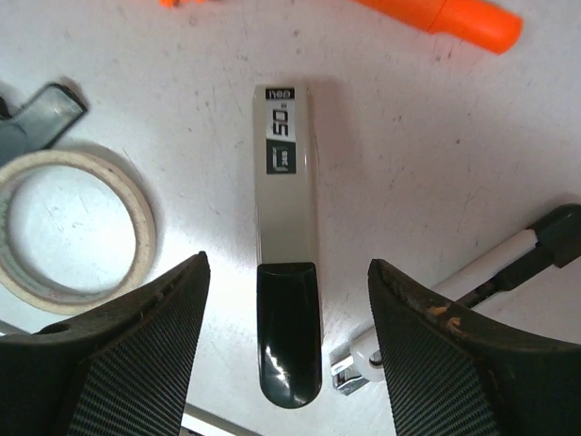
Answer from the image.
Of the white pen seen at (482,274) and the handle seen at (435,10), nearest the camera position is the handle.
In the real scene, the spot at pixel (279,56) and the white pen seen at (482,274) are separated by 16.0 centimetres, point to point.
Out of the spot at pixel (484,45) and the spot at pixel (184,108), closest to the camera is the spot at pixel (484,45).
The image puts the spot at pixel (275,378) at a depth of 15.7 centimetres.
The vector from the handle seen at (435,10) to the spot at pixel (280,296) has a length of 14.5 centimetres.
